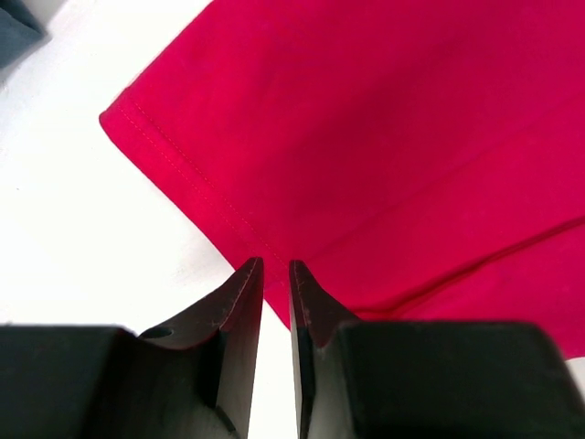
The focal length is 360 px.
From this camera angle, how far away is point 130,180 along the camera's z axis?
190 millimetres

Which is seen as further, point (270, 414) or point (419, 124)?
point (270, 414)

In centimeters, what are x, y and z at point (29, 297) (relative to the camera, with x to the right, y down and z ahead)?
(-17.3, 4.8, 23.6)

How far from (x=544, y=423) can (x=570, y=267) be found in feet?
0.604

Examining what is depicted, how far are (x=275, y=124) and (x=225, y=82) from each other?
29mm

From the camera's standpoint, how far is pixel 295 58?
0.496 feet

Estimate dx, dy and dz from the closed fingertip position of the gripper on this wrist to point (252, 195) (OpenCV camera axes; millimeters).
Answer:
(-13, -32, 32)

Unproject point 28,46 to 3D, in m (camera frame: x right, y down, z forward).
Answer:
(-0.120, -0.082, 0.163)

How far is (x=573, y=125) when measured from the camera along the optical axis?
14.9cm

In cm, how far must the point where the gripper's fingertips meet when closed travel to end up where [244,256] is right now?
5.1

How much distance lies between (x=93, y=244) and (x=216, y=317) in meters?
0.160

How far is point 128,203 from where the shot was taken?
0.196 metres

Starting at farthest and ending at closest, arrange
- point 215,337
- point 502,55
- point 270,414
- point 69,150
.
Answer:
point 270,414 > point 69,150 > point 502,55 > point 215,337

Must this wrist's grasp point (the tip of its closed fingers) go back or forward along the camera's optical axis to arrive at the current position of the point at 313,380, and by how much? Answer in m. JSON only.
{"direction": "back", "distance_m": 0.097}

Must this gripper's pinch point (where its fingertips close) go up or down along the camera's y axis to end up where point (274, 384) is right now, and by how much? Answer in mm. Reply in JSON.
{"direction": "down", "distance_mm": 91}

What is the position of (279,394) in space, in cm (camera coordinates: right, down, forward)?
(-0.6, 11.6, 24.4)

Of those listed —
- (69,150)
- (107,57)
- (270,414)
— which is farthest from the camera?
(270,414)

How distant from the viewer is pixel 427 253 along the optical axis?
0.182 m

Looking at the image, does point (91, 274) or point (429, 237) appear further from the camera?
point (91, 274)

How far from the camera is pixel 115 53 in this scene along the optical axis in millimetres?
163

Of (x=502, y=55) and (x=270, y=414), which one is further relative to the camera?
(x=270, y=414)

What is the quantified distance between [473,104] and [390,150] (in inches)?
1.50

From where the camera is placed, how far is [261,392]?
0.246 metres

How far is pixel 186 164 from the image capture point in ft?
0.576

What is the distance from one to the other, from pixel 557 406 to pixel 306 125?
0.147m

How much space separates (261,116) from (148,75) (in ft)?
0.176

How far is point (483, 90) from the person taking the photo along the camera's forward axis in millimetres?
148
